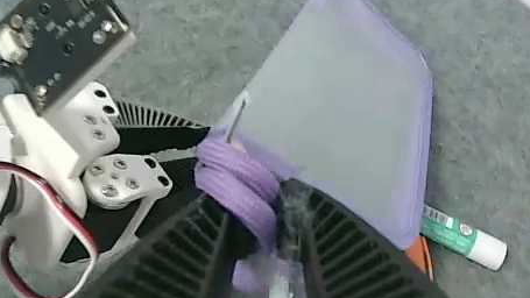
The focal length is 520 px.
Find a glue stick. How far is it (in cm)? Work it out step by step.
Location: (456, 235)
Edge pixels: (455, 251), (468, 225)
Size in the image = sqrt((468 - 455)**2 + (251 - 225)**2) = 29 px
True size ~ 1.9 cm
Distance = focal length * true size / size in the image = 520 * 1.9 / 29 = 34.1 cm
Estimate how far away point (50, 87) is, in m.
0.20
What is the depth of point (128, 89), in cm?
39.4
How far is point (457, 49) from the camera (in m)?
0.47
